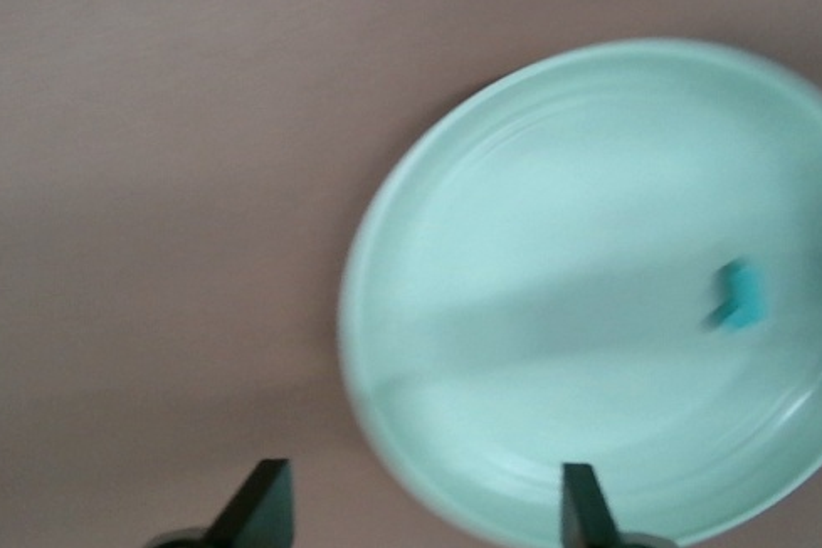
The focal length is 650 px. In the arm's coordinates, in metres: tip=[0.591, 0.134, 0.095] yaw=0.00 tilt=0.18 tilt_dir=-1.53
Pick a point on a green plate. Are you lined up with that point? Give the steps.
Green plate: at (436, 352)
Where the gripper would land: (440, 340)
Error right in the image ≈ -0.001 m
Error up in the image ≈ -0.005 m
Image right, in the arm's axes = (cos(yaw), sin(yaw)) = (cos(0.00), sin(0.00)) = (1.000, 0.000)
Image up, in the arm's axes = (-sin(yaw), cos(yaw)) = (0.000, 1.000)
Move = error right * image right + error up * image up = -0.001 * (1.000, 0.000) + (-0.005) * (0.000, 1.000) = (-0.001, -0.005) m
Goal = tip + move = (0.591, 0.134) + (-0.001, -0.005) = (0.590, 0.129) m
Length of the move = sqrt((-0.001)^2 + (-0.005)^2) = 0.005 m
Lined up (within 0.02 m)? 0.005 < 0.02, so yes
